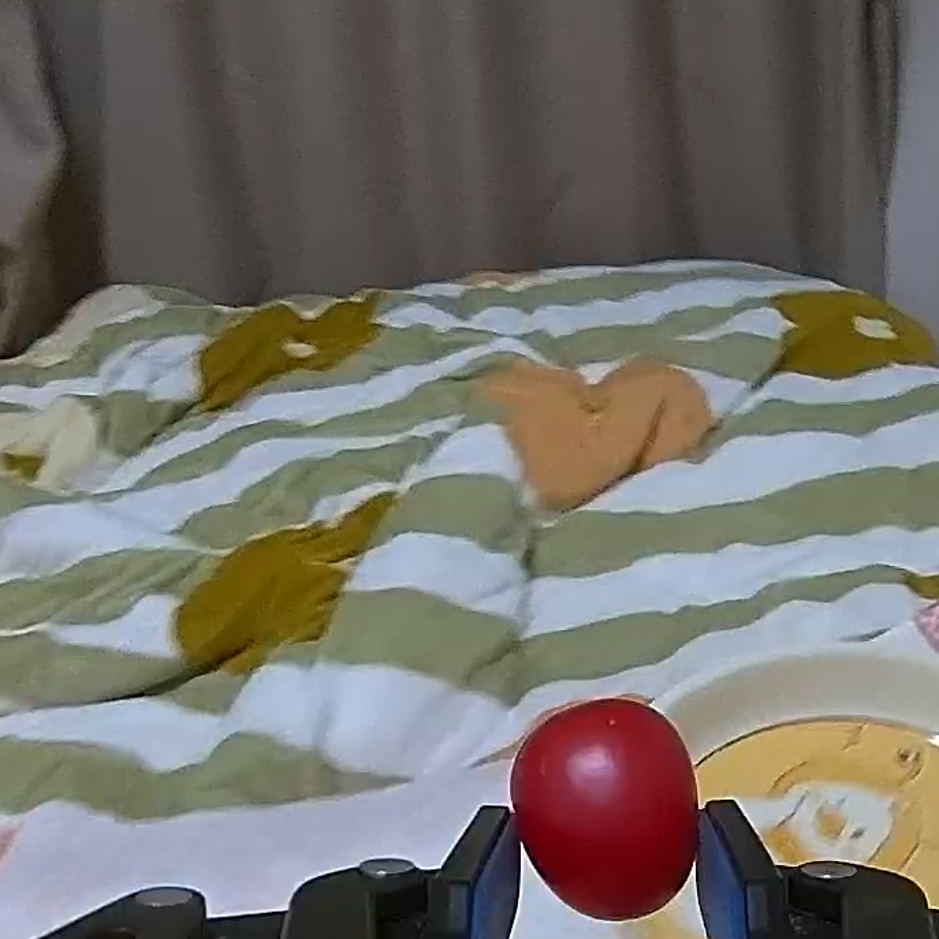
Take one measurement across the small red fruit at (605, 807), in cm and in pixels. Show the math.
Physical size ≈ 3.3 cm
Opposite edges: (590, 701), (621, 919)
Size in pixels = √((621 − 590)² + (919 − 701)²) = 220 px
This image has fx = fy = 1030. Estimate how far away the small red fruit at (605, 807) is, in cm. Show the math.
Distance from the camera = focal length × physical size / size in pixels = 1030 × 3.3 / 220 = 15.4 cm
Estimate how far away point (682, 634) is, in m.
0.741
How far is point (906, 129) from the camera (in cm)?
122.1
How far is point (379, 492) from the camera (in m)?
0.872
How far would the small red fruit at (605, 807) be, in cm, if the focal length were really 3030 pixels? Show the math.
Distance from the camera = focal length × physical size / size in pixels = 3030 × 3.3 / 220 = 45.5 cm
